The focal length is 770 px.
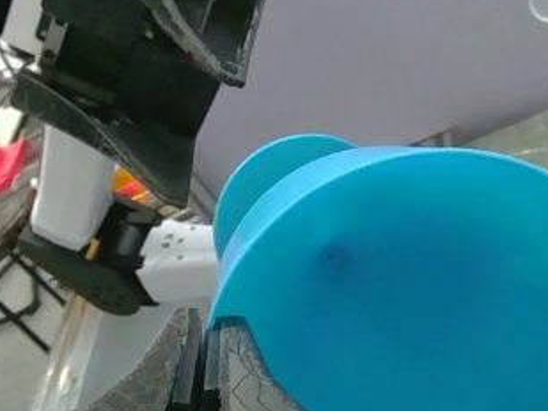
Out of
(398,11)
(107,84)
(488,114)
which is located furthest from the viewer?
(488,114)

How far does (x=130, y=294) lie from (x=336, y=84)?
339mm

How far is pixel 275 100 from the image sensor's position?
0.881m

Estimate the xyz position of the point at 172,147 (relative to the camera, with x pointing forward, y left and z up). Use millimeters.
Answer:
(405, 54, 30)

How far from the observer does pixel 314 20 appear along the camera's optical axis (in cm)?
81.3

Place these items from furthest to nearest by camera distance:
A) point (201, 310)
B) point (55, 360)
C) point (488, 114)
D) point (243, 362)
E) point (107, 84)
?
point (55, 360) > point (488, 114) > point (201, 310) > point (107, 84) > point (243, 362)

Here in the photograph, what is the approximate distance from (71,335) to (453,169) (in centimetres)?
94.6

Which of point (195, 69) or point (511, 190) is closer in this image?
point (511, 190)

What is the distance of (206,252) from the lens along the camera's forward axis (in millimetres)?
666

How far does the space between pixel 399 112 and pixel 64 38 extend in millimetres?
547

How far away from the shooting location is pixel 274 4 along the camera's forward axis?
31.68 inches

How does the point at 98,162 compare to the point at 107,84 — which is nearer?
the point at 107,84

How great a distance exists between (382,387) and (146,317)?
0.820 m

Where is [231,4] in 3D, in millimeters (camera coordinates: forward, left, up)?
(374, 21, 97)

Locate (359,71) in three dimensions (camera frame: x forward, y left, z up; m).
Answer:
(0.851, -0.092, 0.146)

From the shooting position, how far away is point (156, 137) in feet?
1.335

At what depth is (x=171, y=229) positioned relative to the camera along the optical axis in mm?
694

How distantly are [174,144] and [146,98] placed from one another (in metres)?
0.030

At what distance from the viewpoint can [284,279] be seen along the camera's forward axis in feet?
0.553

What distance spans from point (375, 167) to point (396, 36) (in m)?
0.689

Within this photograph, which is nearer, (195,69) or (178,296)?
(195,69)

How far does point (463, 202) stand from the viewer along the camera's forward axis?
0.544 ft

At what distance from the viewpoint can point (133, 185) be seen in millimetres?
737
